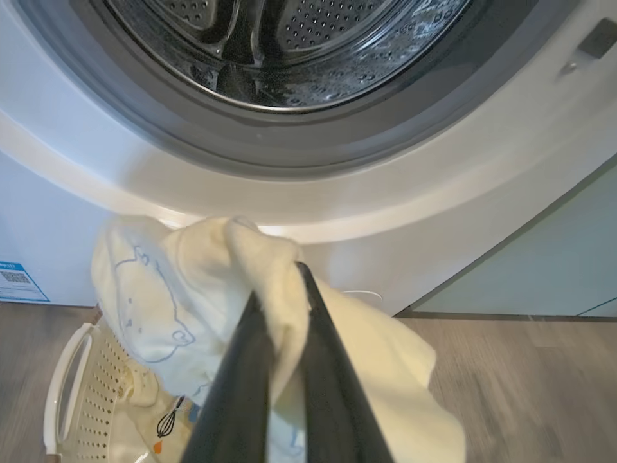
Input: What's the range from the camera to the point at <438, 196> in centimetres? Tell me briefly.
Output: Roughly 30.3cm.
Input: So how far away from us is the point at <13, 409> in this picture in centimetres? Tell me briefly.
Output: About 34.1cm from the camera.
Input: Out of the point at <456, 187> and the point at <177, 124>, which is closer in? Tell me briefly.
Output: The point at <177, 124> is nearer the lens.
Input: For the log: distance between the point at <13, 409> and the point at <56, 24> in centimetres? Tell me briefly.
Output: It comes to 43.0cm.
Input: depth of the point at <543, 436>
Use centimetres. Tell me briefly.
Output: Roughly 56.5cm from the viewpoint.
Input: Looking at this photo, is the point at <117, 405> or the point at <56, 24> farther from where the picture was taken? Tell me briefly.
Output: It would be the point at <117, 405>.
